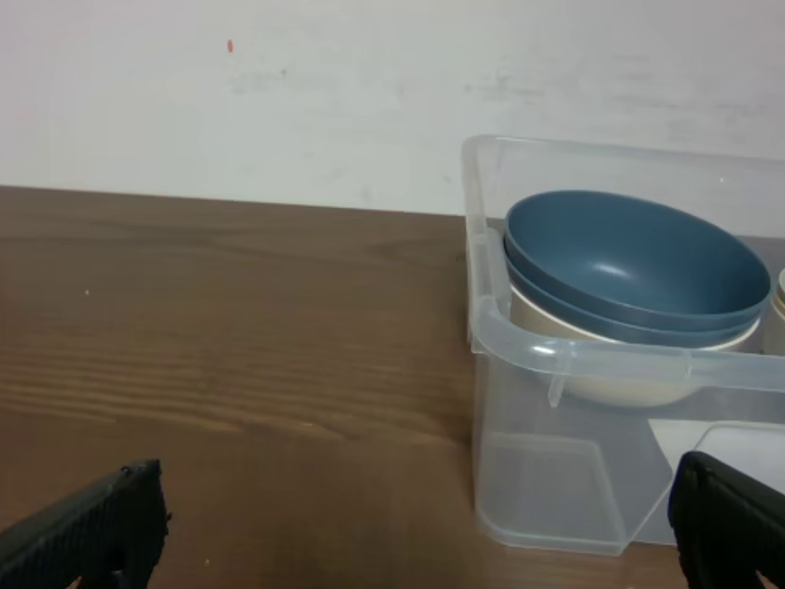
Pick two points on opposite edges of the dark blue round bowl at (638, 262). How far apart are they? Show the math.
Physical size ≈ 15.9 cm
Edges: (508, 230), (768, 295)
Size in pixels = √((768 - 508)² + (295 - 230)²) = 268 px
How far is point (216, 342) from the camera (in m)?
0.393
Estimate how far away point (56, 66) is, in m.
0.546
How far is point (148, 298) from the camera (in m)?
0.436
